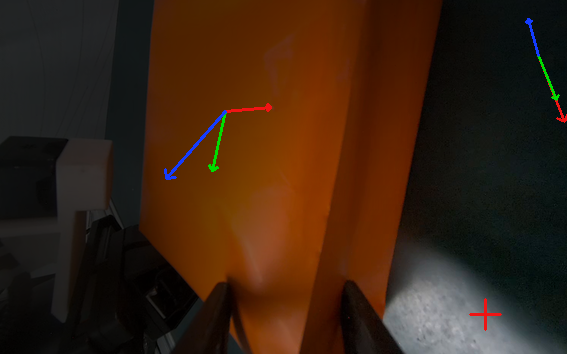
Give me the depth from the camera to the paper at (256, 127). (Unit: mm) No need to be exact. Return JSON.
{"answer_mm": 79}
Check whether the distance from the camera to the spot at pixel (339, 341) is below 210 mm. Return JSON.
{"answer": true}
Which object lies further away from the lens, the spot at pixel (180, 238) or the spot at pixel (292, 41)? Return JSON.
{"answer": "spot at pixel (180, 238)"}
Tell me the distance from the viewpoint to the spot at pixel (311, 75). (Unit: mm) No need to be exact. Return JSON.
{"answer_mm": 65}
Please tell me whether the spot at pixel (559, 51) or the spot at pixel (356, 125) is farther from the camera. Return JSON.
{"answer": "spot at pixel (559, 51)"}
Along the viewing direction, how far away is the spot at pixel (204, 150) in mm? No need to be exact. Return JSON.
{"answer_mm": 101}
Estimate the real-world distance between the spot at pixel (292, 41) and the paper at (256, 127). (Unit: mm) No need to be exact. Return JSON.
{"answer_mm": 26}
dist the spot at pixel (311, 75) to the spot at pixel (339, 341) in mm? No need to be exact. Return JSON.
{"answer_mm": 82}
